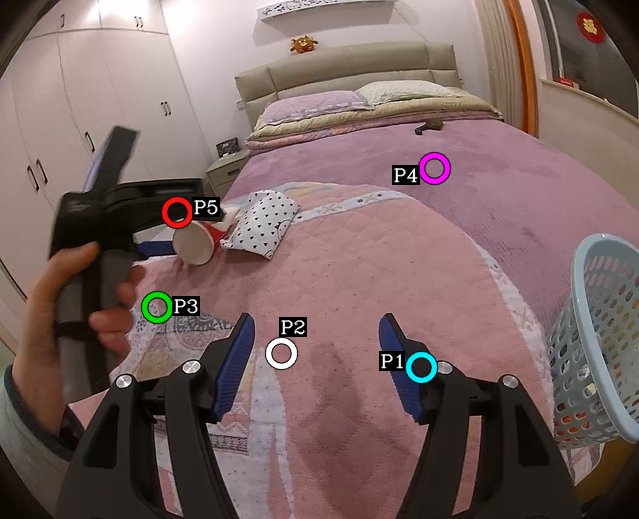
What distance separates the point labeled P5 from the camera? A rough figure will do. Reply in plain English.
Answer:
17 centimeters, roughly.
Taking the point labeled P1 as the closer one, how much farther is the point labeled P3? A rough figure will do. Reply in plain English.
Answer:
15 centimeters farther.
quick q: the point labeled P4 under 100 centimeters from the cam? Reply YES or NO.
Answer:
YES
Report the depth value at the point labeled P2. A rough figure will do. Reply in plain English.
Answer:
Around 16 centimeters.
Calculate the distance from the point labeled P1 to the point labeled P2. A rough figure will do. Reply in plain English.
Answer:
About 10 centimeters.
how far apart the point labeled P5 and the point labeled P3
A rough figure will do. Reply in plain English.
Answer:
Roughly 12 centimeters.
